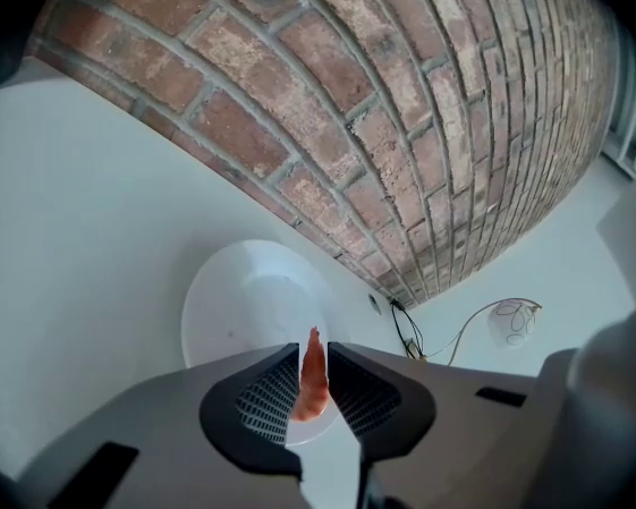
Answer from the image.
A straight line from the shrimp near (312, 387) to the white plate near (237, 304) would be 7.9 cm long.
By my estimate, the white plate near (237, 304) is 11.9 cm from the camera.
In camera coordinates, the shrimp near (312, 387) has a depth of 9.4 cm.
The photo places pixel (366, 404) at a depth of 6.3 cm.
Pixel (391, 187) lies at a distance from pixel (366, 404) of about 25.8 cm.
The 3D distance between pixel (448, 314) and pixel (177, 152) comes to 102.4 cm.
